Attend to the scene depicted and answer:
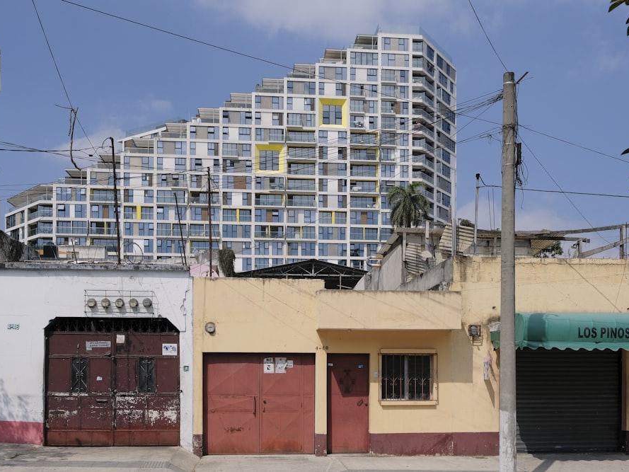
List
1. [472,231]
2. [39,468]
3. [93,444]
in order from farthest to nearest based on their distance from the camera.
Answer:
[472,231], [93,444], [39,468]

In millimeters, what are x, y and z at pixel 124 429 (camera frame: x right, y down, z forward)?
(-3914, 4002, 13704)

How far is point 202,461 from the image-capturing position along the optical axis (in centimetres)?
1339

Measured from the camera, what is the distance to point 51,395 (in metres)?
13.7

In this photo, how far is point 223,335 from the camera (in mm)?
14086

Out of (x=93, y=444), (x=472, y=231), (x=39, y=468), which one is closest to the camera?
(x=39, y=468)

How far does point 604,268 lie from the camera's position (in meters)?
14.9

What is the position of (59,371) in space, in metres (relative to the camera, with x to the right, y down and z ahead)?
(-5.30, 2.81, 13.78)

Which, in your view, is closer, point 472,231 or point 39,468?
point 39,468

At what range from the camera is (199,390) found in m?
13.8

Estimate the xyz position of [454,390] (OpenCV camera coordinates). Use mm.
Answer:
(3037, 3346, 14425)

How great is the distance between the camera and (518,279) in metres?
14.8

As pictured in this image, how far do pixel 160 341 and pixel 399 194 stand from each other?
60858mm

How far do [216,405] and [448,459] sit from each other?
5.01m

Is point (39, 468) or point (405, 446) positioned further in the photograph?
point (405, 446)

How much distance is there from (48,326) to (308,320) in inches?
214

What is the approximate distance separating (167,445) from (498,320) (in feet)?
24.7

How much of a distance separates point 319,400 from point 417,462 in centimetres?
235

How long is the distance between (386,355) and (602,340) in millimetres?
4441

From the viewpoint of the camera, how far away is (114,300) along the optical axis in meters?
13.9

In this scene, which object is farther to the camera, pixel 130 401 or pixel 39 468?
pixel 130 401

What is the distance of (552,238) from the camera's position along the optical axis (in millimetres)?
20888

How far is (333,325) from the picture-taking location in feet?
45.3
